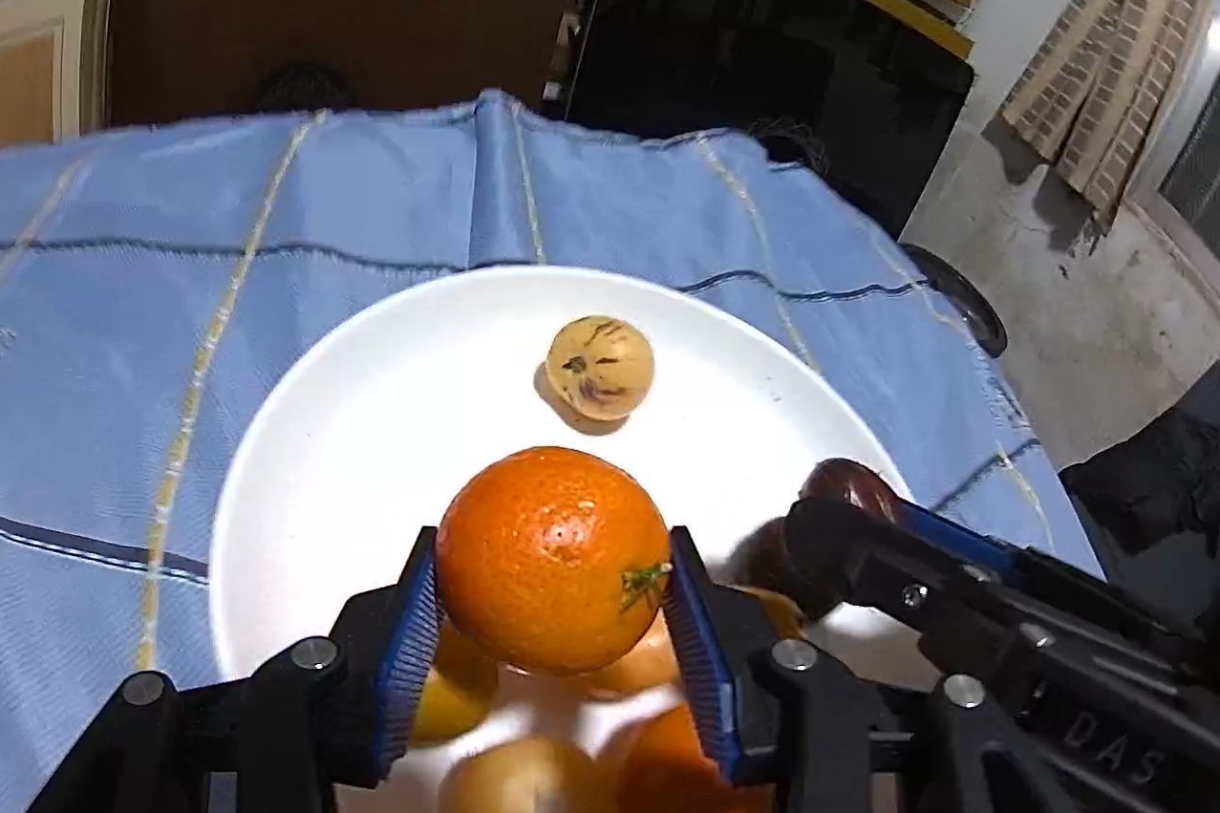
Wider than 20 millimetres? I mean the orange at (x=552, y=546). Yes.
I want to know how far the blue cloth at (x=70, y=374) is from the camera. Roughly 18.8 centimetres.
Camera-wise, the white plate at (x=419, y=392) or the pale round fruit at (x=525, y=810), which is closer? The pale round fruit.
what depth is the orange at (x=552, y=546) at Roughly 9.4 centimetres.
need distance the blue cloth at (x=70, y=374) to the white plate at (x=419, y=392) Roughly 15.9 centimetres.
